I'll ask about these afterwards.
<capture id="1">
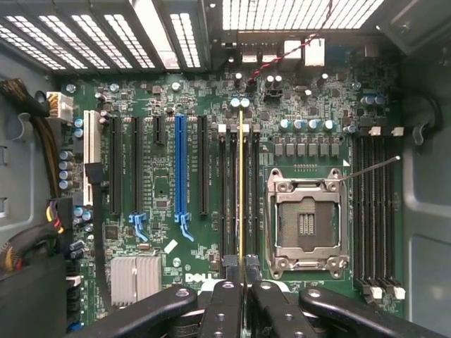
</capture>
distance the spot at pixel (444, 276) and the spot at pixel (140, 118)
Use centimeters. Just about 28.3 centimeters.
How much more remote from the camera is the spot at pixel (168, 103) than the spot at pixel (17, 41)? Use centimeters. Close to 6.3 centimeters.
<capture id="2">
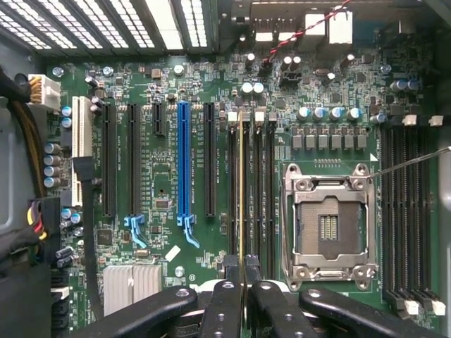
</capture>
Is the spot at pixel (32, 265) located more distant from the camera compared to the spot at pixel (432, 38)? no
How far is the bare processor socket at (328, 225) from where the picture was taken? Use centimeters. It's about 22.5 centimeters away.
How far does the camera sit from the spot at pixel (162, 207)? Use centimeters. 22.7 centimeters, roughly.
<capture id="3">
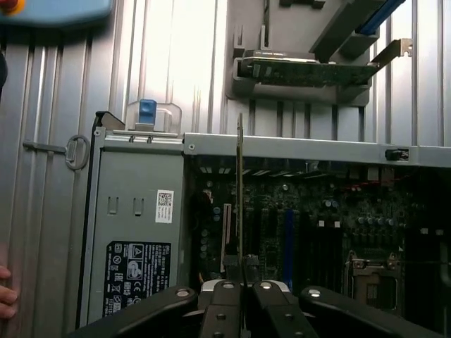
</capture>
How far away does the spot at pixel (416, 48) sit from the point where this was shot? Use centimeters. The depth is 41.0 centimeters.
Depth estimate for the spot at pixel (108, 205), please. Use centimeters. The camera is 21.6 centimeters from the spot at pixel (108, 205).
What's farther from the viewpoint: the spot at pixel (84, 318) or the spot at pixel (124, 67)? The spot at pixel (124, 67) sits farther back.
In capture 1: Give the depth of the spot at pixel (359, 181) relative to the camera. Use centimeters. About 25.5 centimeters from the camera.
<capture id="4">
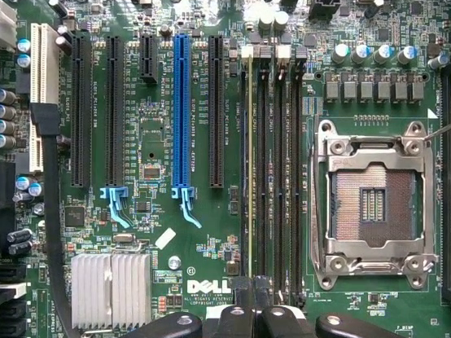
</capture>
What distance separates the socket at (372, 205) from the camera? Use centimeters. 19.3 centimeters, roughly.
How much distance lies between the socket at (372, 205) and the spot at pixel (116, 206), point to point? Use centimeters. Around 15.3 centimeters.
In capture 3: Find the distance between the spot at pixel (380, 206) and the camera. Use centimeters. About 37.0 centimeters from the camera.
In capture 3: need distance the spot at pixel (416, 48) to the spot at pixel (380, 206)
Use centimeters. 24.6 centimeters
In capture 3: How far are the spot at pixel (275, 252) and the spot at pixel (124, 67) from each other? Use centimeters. About 33.0 centimeters.
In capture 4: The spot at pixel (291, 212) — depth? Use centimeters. Somewhere near 19.3 centimeters.
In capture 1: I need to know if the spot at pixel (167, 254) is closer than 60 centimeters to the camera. yes
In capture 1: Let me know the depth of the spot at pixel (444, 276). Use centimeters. Approximately 21.4 centimeters.
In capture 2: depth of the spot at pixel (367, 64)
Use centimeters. That's 22.9 centimeters.
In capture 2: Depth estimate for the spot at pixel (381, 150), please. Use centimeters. About 22.8 centimeters.
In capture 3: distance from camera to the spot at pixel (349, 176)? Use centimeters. It's about 35.6 centimeters away.
